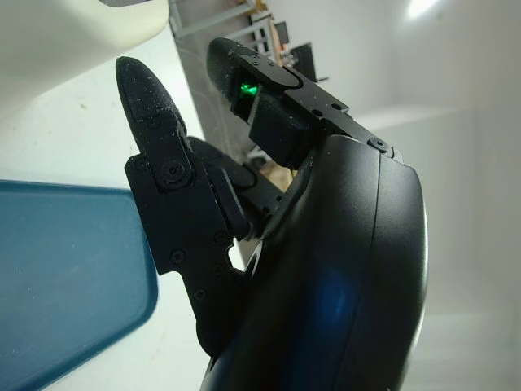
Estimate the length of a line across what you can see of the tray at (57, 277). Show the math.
Real span ≈ 17.0 cm
Opposite edges: (78, 186), (78, 364)
Apparent span = 364 − 186 = 178 px
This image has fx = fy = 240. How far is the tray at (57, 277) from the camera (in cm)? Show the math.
Distance from the camera = focal length × real span ÷ apparent span = 240 × 17.0 ÷ 178 = 22.9 cm
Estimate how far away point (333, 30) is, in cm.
321.1
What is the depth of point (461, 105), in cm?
269.9
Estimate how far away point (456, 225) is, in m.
2.96
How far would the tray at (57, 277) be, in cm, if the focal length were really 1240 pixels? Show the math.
Distance from the camera = focal length × real span ÷ apparent span = 1240 × 17.0 ÷ 178 = 118.4 cm
